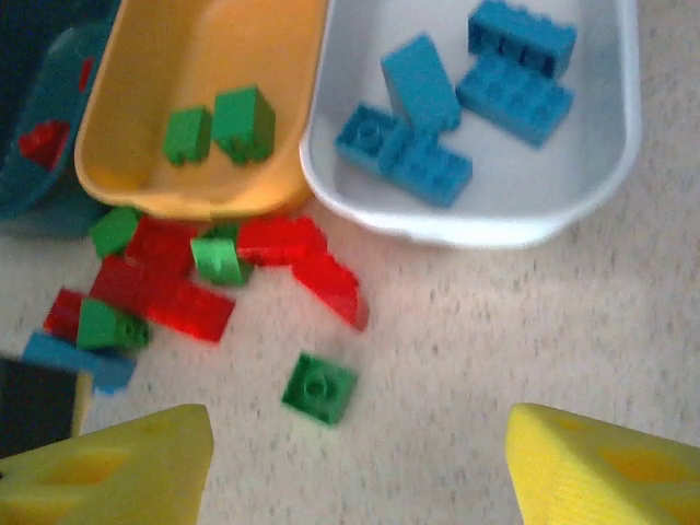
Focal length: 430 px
From the look of it, the single stud at (319, 386) is 236mm from the camera.
In camera coordinates, pixel (84, 476) has a depth of 71mm.
The white tray at (570, 164) lies at roughly 254mm from the camera.
From the lens, the red studded brick at (45, 142) is about 340mm away.
